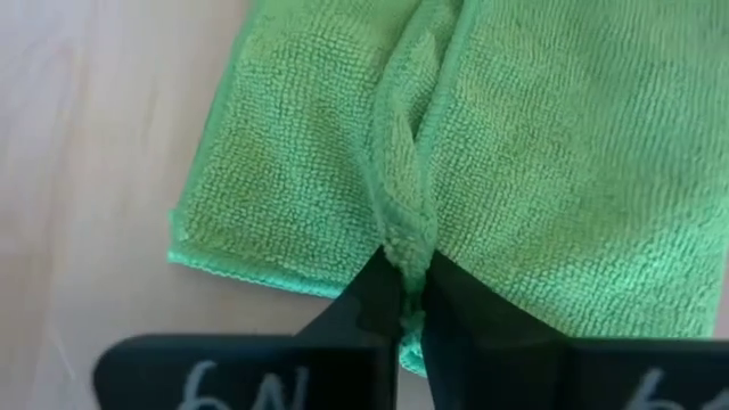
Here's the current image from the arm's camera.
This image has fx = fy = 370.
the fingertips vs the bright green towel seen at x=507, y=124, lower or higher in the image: lower
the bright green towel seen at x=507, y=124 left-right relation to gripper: right
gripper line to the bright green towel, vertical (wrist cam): 3.8 cm up
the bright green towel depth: 12.2 cm
